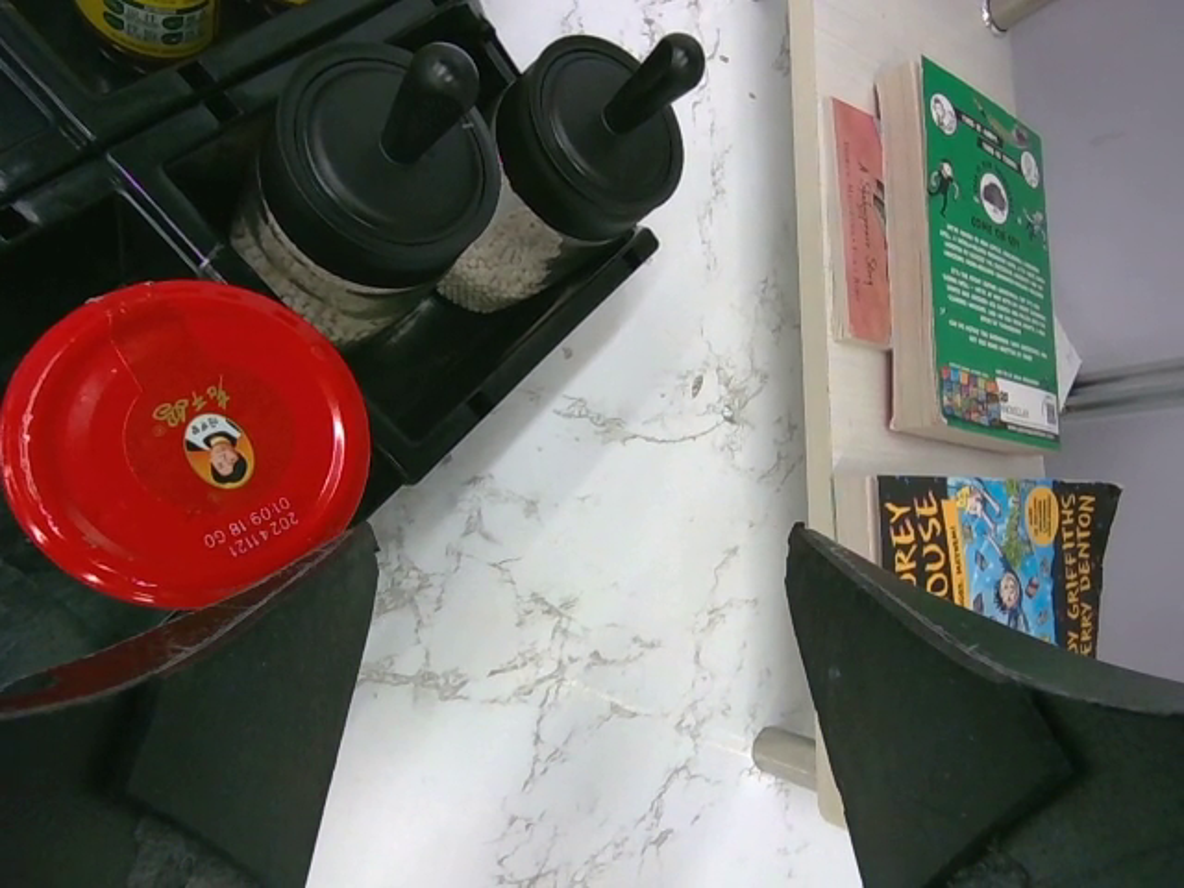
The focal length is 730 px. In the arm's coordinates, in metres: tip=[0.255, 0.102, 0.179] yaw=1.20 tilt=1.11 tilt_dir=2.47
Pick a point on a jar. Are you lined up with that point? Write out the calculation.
Jar: at (376, 184)
Where the gripper would land if lowered straight down: (366, 555)
Offset right in the image ≈ -0.033 m
Offset up in the image ≈ 0.095 m
Image right, in the arm's axes = (cos(yaw), sin(yaw)) = (cos(1.20), sin(1.20)) = (0.362, 0.932)
Image up, in the arm's axes = (-sin(yaw), cos(yaw)) = (-0.932, 0.362)
Move = offset right × image right + offset up × image up = -0.033 × (0.362, 0.932) + 0.095 × (-0.932, 0.362) = (-0.100, 0.004) m
New position = tip + move = (0.255, 0.102) + (-0.100, 0.004) = (0.155, 0.106) m
Length of the move = √((-0.100)² + 0.004²) = 0.100 m
Lined up (within 0.02 m)? 0.100 ≥ 0.02, so no
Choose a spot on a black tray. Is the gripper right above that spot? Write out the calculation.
Black tray: at (191, 152)
Where the gripper would land if lowered straight down: (366, 555)
Offset right in the image ≈ -0.075 m
Offset up in the image ≈ 0.109 m
Image right, in the arm's axes = (cos(yaw), sin(yaw)) = (cos(1.20), sin(1.20)) = (0.362, 0.932)
Image up, in the arm's axes = (-sin(yaw), cos(yaw)) = (-0.932, 0.362)
Move = offset right × image right + offset up × image up = -0.075 × (0.362, 0.932) + 0.109 × (-0.932, 0.362) = (-0.129, -0.030) m
New position = tip + move = (0.255, 0.102) + (-0.129, -0.030) = (0.126, 0.072) m
Length of the move = √((-0.129)² + (-0.030)²) = 0.132 m
Lined up (within 0.02 m)? 0.132 ≥ 0.02, so no
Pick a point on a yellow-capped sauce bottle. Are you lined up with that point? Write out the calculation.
Yellow-capped sauce bottle: at (158, 32)
Where the gripper would land if lowered straight down: (366, 555)
Offset right in the image ≈ -0.087 m
Offset up in the image ≈ 0.171 m
Image right, in the arm's axes = (cos(yaw), sin(yaw)) = (cos(1.20), sin(1.20)) = (0.362, 0.932)
Image up, in the arm's axes = (-sin(yaw), cos(yaw)) = (-0.932, 0.362)
Move = offset right × image right + offset up × image up = -0.087 × (0.362, 0.932) + 0.171 × (-0.932, 0.362) = (-0.191, -0.019) m
New position = tip + move = (0.255, 0.102) + (-0.191, -0.019) = (0.064, 0.083) m
Length of the move = √((-0.191)² + (-0.019)²) = 0.192 m
Lined up (within 0.02 m)? 0.192 ≥ 0.02, so no
